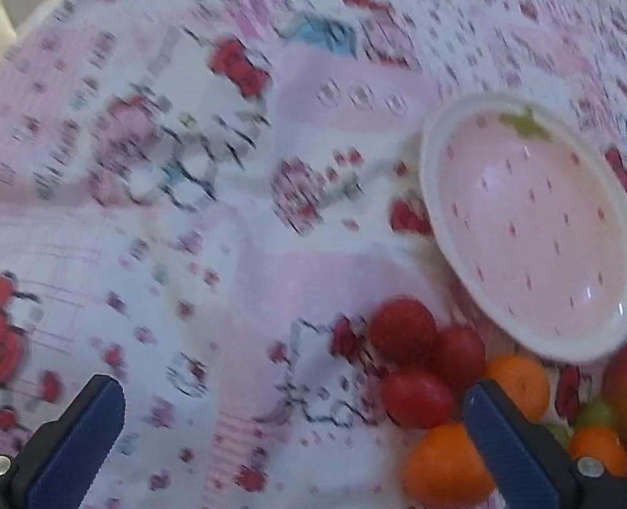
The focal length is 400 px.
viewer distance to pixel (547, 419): 19 centimetres
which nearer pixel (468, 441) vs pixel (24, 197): pixel (468, 441)
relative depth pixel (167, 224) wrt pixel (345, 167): -5 centimetres
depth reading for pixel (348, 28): 25 centimetres
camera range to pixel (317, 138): 24 centimetres
